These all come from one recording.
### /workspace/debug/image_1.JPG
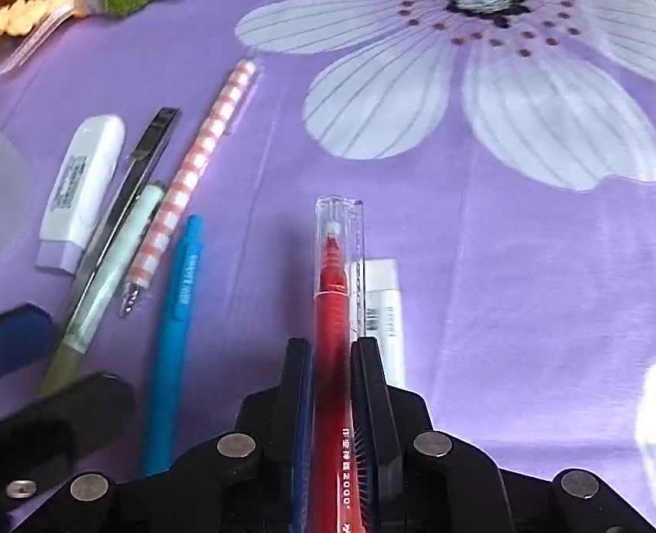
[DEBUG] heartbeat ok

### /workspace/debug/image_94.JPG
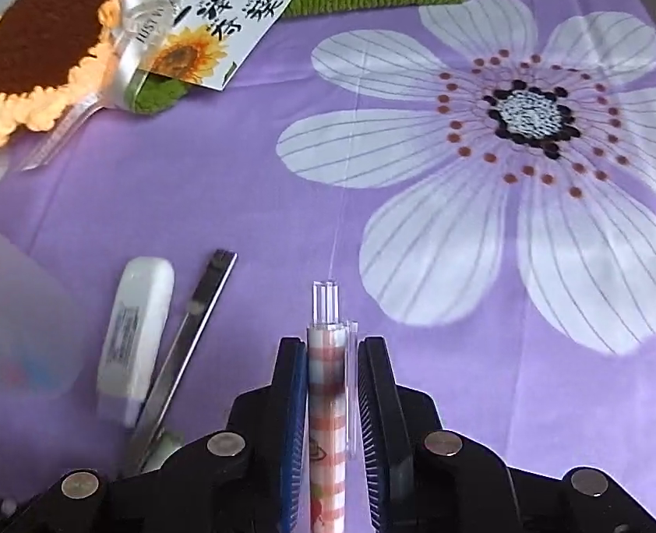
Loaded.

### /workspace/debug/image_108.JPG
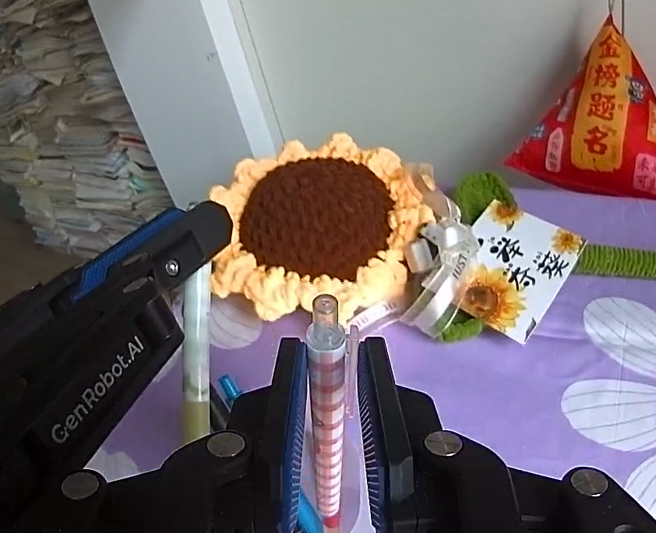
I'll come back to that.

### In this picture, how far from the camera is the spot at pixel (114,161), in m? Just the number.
1.039

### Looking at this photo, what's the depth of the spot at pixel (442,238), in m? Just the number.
0.328

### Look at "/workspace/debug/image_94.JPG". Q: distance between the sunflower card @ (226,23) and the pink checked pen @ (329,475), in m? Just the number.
0.273

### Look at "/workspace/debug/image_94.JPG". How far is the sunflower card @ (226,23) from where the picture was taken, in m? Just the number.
0.277

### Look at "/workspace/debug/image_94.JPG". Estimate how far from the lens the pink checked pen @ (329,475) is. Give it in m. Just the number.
0.115

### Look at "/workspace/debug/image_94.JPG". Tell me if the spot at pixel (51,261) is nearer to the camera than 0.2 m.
No.

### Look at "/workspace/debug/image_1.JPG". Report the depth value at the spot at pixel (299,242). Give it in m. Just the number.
0.170

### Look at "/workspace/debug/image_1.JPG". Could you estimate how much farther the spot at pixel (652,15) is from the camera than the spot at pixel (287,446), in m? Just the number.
0.108

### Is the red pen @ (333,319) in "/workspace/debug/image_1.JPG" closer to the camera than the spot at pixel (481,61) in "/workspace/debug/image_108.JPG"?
Yes.

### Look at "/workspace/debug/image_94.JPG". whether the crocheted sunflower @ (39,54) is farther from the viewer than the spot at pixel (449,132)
Yes.

